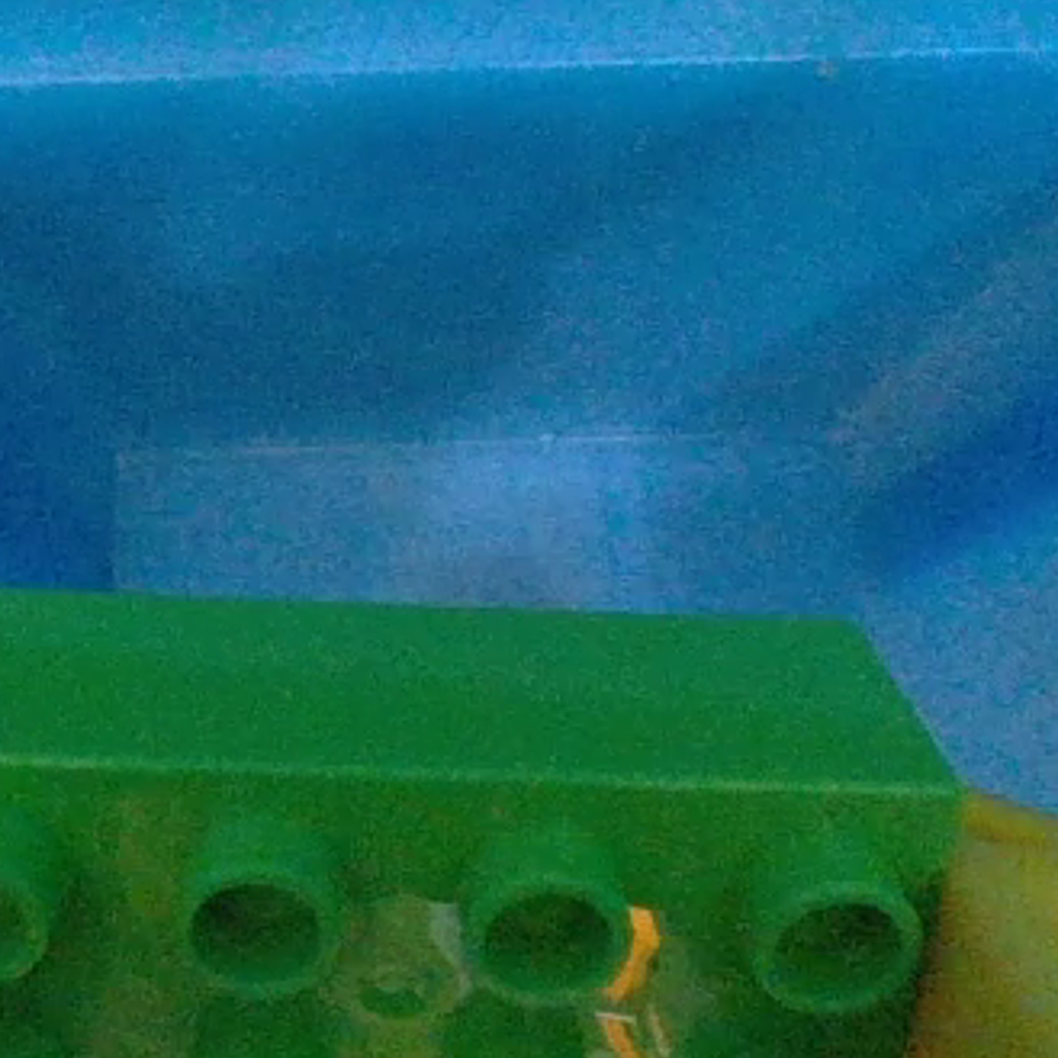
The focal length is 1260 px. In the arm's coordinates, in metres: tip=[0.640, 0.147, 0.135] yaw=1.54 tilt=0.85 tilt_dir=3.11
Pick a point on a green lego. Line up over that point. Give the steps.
Green lego: at (229, 869)
Going straight down, the gripper lands at: (399, 850)
Gap right in the picture ≈ -0.009 m
Gap up in the picture ≈ -0.002 m
Picture right, in the arm's axes = (cos(yaw), sin(yaw)) = (cos(1.54), sin(1.54)) = (0.031, 1.000)
Picture up, in the arm's axes = (-sin(yaw), cos(yaw)) = (-1.000, 0.031)
Move = gap right × picture right + gap up × picture up = -0.009 × (0.031, 1.000) + (-0.002) × (-1.000, 0.031) = (0.002, -0.009) m
Goal = tip + move = (0.640, 0.147) + (0.002, -0.009) = (0.642, 0.138) m
Distance to move = √(0.002² + (-0.009)²) = 0.009 m
Lined up to begin with (within 0.02 m)? 0.009 < 0.02, so yes
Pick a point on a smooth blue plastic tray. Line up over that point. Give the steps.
Smooth blue plastic tray: at (943, 303)
Going straight down, the gripper lands at: (399, 850)
Gap right in the picture ≈ 0.071 m
Gap up in the picture ≈ 0.068 m
Picture right, in the arm's axes = (cos(yaw), sin(yaw)) = (cos(1.54), sin(1.54)) = (0.031, 1.000)
Picture up, in the arm's axes = (-sin(yaw), cos(yaw)) = (-1.000, 0.031)
Move = gap right × picture right + gap up × picture up = 0.071 × (0.031, 1.000) + 0.068 × (-1.000, 0.031) = (-0.066, 0.073) m
Goal = tip + move = (0.640, 0.147) + (-0.066, 0.073) = (0.574, 0.220) m
Distance to move = √((-0.066)² + 0.073²) = 0.098 m
Lined up to begin with (within 0.02 m)? 0.098 ≥ 0.02, so no
